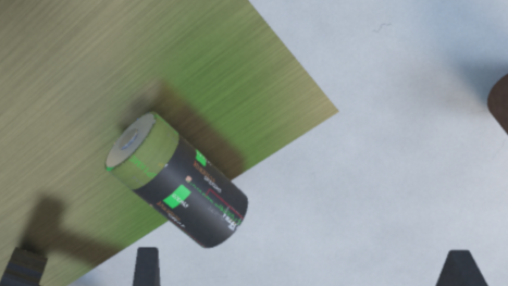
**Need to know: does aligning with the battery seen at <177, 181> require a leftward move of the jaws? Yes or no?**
Yes

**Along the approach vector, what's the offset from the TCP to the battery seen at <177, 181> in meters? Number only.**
0.089

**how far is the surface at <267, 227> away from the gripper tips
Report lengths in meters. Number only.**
0.153

